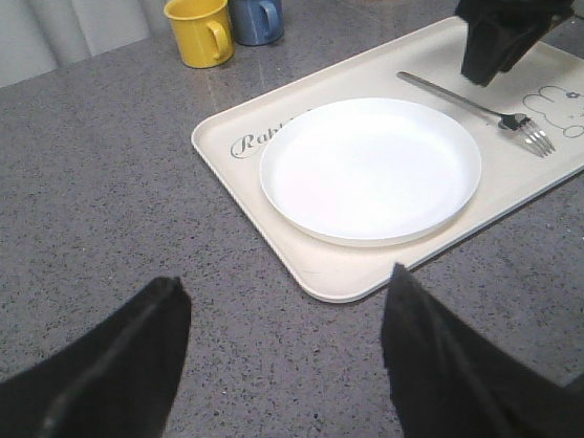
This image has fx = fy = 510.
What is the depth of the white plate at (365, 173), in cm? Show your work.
Real size ≈ 18.1 cm
Opposite edges: (260, 172), (480, 172)
Size in the image = 480 - 260 = 220 px
Depth = focal length × real size / size in the image = 510 × 18.1 / 220 = 42.0 cm
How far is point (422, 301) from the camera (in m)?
0.100
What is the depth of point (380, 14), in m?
0.670
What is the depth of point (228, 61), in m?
0.631
